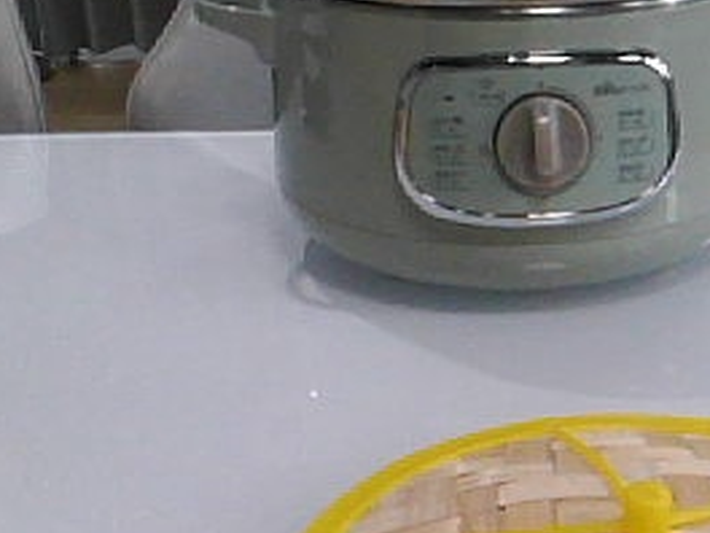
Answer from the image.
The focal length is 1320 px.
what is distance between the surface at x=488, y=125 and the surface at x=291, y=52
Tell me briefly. Around 10.6 cm, point to point.
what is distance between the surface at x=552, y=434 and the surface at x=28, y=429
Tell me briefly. Around 20.8 cm, point to point.
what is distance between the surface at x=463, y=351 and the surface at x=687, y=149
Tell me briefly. Around 13.2 cm, point to point.
